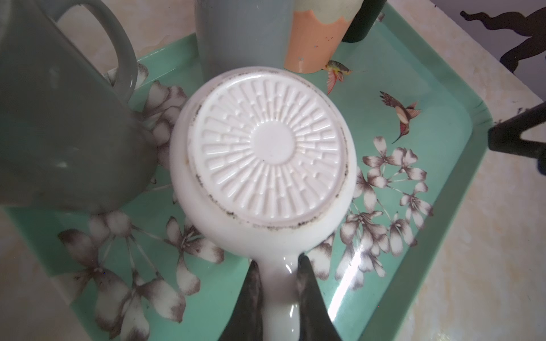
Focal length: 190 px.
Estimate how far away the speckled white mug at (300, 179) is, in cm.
8.8
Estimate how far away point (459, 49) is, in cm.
33.1
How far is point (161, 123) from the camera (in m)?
0.171
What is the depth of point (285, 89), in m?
0.101
